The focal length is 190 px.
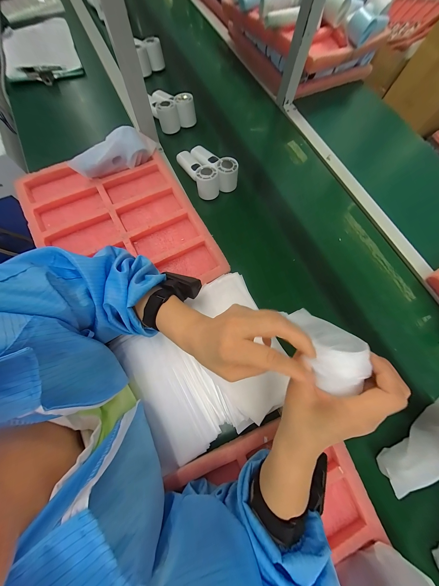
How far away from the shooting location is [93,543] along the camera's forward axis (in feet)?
0.438

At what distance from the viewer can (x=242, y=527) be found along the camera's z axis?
212mm

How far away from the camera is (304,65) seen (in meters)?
0.517

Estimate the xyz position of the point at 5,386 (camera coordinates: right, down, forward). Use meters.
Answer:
(-0.168, 0.073, 0.147)

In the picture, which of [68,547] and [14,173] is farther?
[14,173]

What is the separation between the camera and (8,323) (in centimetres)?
16.3

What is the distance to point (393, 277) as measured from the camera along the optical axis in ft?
1.445

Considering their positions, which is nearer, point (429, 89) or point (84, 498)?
point (84, 498)

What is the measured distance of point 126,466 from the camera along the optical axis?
214 mm

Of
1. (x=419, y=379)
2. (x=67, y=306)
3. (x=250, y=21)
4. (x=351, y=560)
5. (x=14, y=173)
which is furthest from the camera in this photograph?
(x=250, y=21)

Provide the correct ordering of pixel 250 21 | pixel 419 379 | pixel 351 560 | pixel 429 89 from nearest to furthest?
pixel 351 560 < pixel 419 379 < pixel 250 21 < pixel 429 89

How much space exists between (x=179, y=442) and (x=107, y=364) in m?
0.186

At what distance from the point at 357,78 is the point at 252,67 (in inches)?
15.13

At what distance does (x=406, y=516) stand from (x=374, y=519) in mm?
123

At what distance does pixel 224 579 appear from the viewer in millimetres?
171

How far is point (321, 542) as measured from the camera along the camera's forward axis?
0.219 m

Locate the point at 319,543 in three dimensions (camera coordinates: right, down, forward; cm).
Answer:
(11.7, 29.0, 21.8)

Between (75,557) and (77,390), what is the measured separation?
13.2cm

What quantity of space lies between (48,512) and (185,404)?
0.218 m

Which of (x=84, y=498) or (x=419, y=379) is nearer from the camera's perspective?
(x=84, y=498)

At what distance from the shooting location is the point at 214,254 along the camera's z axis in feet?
1.329

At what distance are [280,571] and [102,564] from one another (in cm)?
18.6

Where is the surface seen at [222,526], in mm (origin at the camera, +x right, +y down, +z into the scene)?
(3, 254, 204)
